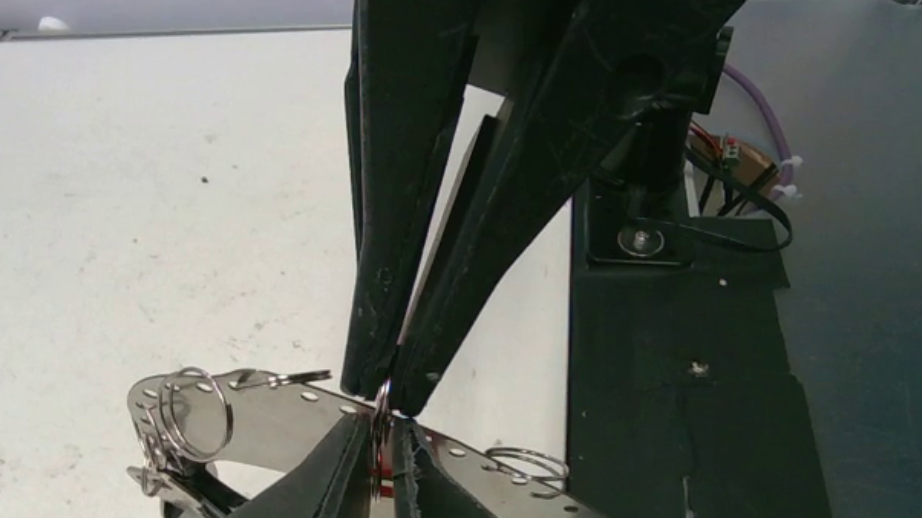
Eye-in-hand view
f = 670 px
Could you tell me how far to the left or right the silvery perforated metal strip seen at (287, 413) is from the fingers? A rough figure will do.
0.02 m to the left
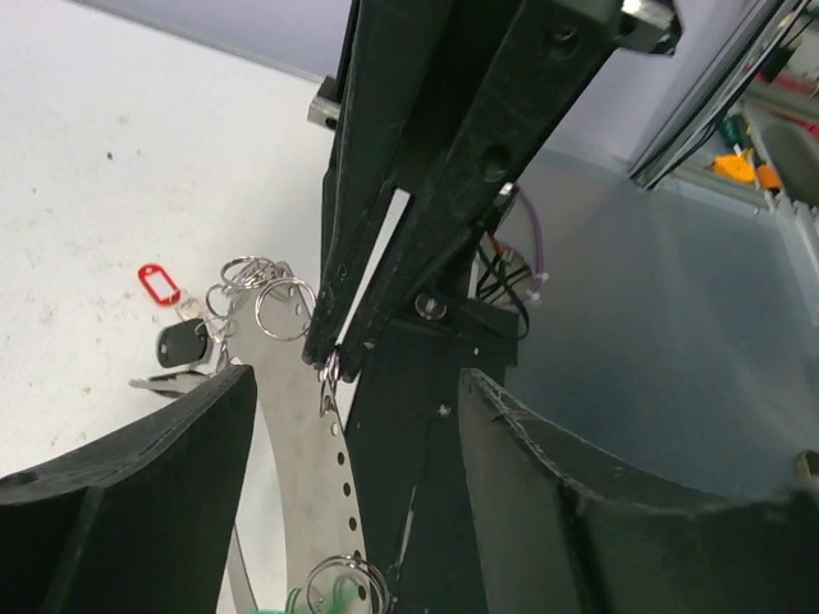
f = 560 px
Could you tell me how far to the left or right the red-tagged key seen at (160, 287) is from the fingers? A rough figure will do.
0.18 m to the left
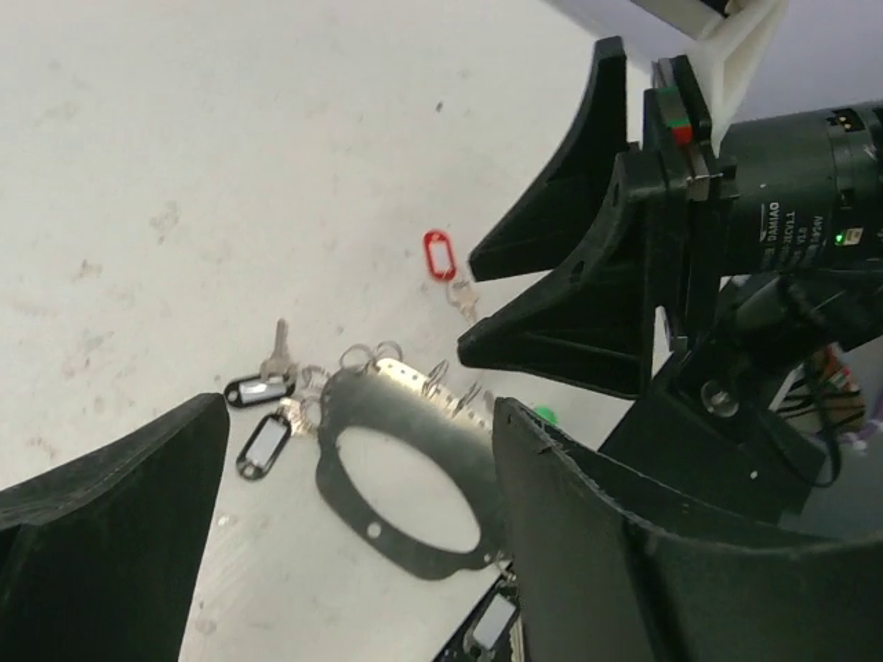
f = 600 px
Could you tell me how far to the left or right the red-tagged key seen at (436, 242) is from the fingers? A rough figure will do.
0.05 m to the right
